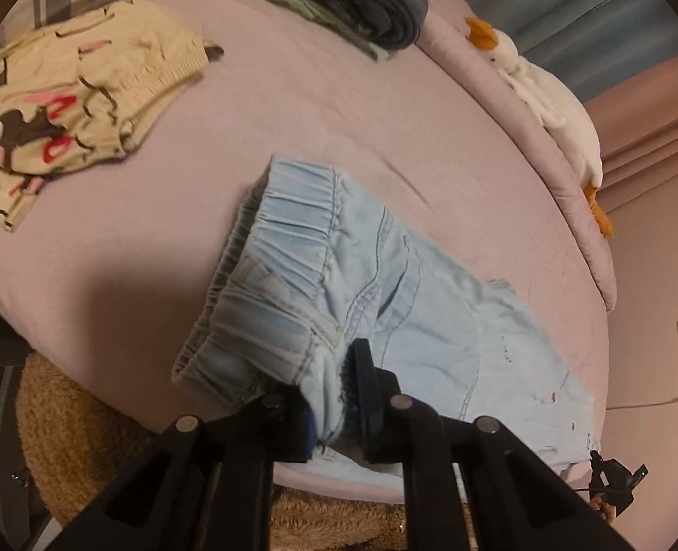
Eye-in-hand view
Is point [126, 360] more remote from the camera than point [171, 463]?
Answer: Yes.
Give me the range from the camera to point [481, 449].
Answer: Approximately 5.7cm.
point [299, 506] further from lens than point [203, 301]
Answer: Yes.
Measure the straight-line distance from point [126, 360] to point [203, 301].
Answer: I'd say 5.4cm.
